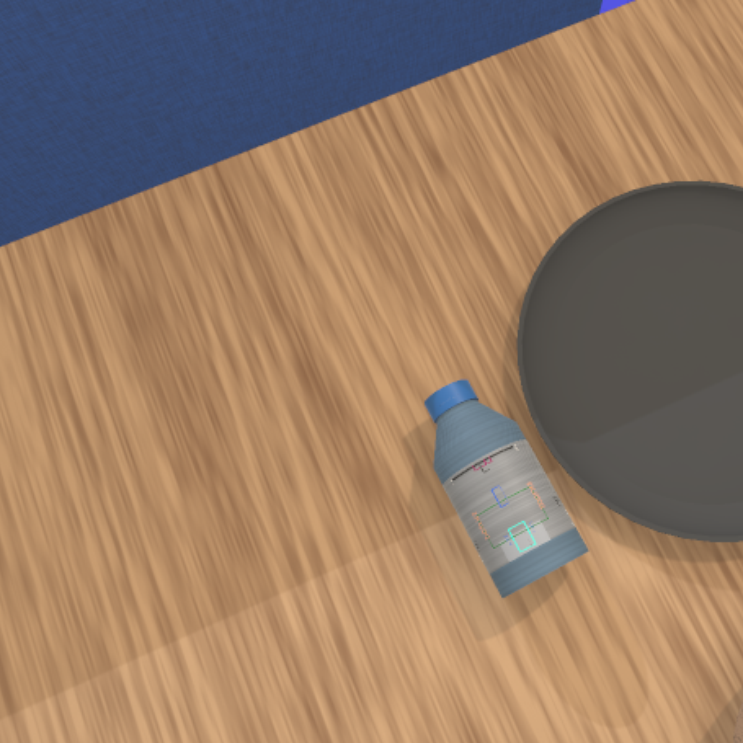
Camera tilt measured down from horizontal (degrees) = 72 degrees
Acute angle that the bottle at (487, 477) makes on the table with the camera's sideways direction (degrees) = 64 degrees
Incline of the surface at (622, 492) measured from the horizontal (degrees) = 23 degrees
